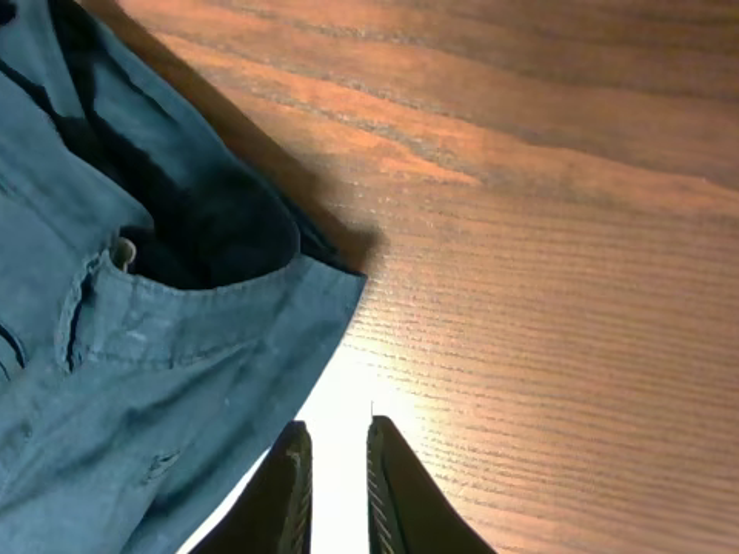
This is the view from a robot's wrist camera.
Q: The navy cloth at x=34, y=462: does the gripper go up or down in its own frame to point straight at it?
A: Go down.
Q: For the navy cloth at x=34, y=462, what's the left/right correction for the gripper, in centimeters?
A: 14.3 centimeters to the left.
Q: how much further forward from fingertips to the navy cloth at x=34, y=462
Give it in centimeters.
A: Estimated 10.4 centimeters.
